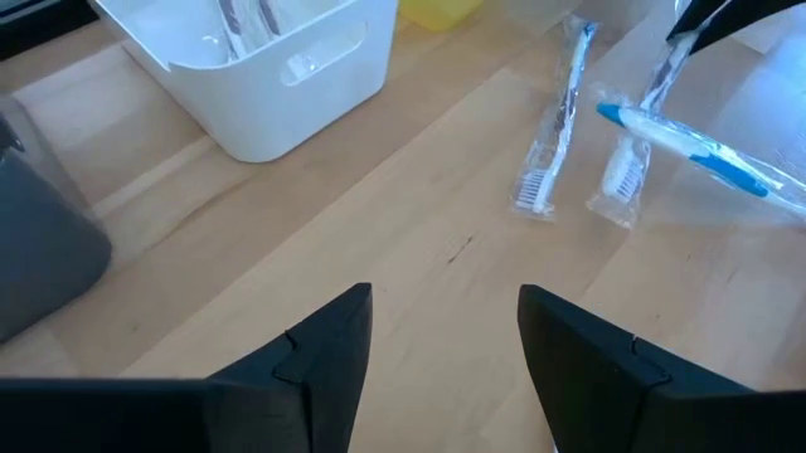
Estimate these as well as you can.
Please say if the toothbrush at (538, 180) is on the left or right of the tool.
Looks like right.
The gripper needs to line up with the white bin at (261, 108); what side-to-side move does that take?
85 millimetres to the left, approximately.
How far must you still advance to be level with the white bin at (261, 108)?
121 millimetres from the fingertips.
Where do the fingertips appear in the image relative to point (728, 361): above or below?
The fingertips appear above point (728, 361) in the image.
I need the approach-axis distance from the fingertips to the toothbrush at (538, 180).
That'd be 152 millimetres.
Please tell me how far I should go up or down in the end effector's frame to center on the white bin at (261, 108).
Shift 43 millimetres up.
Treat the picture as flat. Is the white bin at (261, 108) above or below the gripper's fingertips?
In the picture, the white bin at (261, 108) is above the gripper's fingertips.
